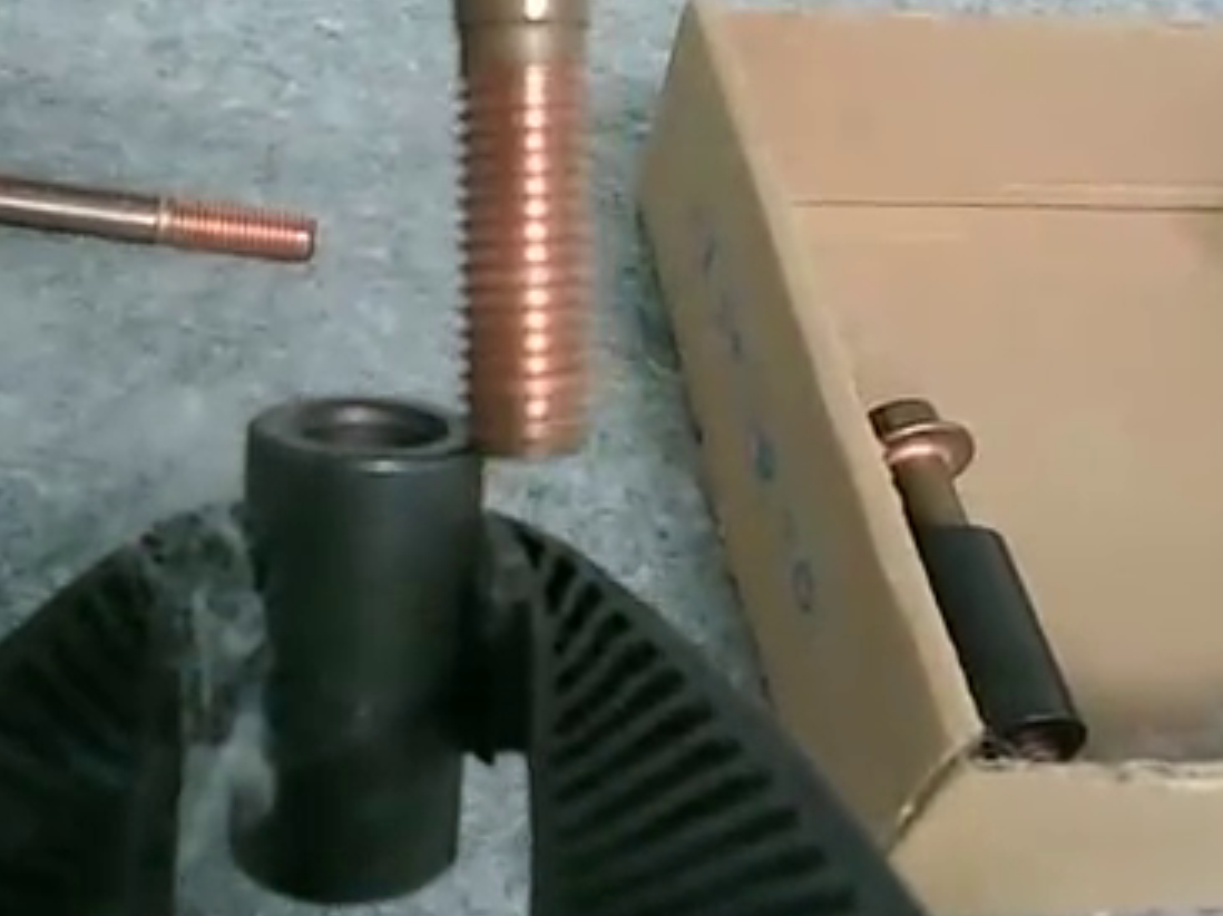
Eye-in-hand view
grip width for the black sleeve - 0.016m
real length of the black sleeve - 0.038m
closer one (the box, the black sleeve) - The black sleeve
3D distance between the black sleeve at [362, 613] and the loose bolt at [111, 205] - 0.189m
